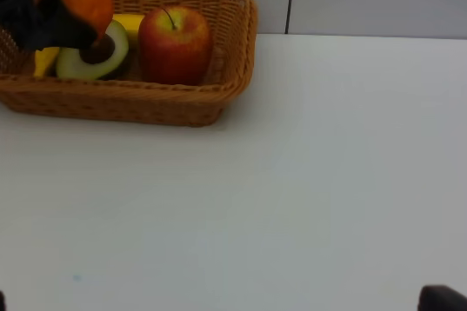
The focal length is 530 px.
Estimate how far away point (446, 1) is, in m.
0.661
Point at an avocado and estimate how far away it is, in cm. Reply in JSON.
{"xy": [94, 55], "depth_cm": 57.1}
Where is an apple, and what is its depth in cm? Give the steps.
Location: (175, 43)
Edge pixels: (138, 45), (212, 45)
Apparent size = 212 - 138 = 74 px
Physical size ≈ 7.8 cm
Distance from the camera = focal length · physical size / apparent size = 530 · 7.8 / 74 = 55.9 cm
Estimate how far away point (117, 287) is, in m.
0.440
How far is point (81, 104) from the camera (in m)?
0.550
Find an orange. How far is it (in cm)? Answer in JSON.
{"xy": [85, 0], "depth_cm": 48.1}
